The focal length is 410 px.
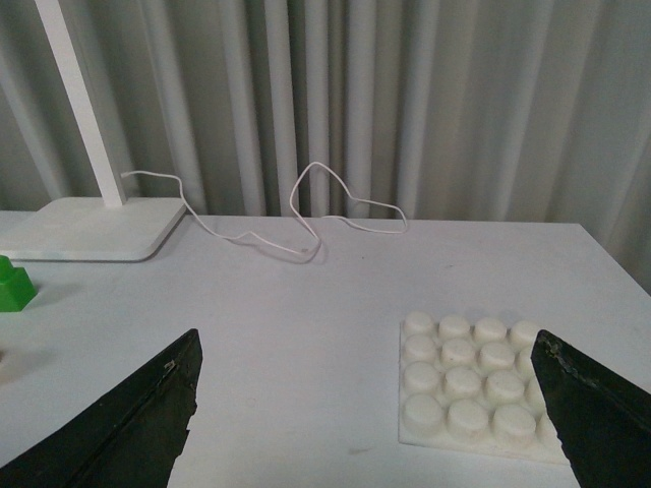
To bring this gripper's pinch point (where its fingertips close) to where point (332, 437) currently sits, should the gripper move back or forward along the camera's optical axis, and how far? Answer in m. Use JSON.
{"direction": "forward", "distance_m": 0.198}

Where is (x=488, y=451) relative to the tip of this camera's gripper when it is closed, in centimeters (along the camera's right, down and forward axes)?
(10.8, 12.3, 18.6)

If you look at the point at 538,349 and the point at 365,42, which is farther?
the point at 365,42

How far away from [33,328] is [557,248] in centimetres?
60.8

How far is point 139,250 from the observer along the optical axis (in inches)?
19.53

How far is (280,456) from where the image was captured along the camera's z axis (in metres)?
0.286

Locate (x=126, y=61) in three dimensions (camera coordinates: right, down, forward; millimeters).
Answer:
(-280, -264, 565)

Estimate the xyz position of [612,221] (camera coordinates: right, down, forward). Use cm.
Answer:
(41.8, -4.0, 58.4)

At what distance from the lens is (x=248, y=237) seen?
55.1 centimetres

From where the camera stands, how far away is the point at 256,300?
1.435 ft

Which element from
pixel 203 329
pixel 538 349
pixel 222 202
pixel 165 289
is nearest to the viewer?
pixel 538 349

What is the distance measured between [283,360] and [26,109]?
552 millimetres

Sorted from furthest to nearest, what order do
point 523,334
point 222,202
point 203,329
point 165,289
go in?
point 222,202
point 165,289
point 203,329
point 523,334

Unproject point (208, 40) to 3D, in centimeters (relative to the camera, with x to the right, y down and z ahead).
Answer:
(-15.8, -28.0, 53.9)

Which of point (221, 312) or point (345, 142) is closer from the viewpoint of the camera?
point (221, 312)

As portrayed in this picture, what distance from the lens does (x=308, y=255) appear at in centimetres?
51.1

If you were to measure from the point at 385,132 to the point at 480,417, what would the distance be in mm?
404

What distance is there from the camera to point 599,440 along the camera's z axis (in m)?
0.079

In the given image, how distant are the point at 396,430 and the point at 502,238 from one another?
1.105 ft

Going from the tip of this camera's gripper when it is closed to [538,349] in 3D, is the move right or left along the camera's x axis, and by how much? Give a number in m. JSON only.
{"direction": "right", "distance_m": 0.044}

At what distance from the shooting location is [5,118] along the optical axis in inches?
24.03

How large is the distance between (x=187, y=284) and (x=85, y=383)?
150mm

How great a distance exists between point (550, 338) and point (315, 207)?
1.718 feet

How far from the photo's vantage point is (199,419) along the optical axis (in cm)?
31.1

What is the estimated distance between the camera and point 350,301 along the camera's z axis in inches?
17.09

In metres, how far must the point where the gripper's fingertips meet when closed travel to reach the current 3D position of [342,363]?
0.273
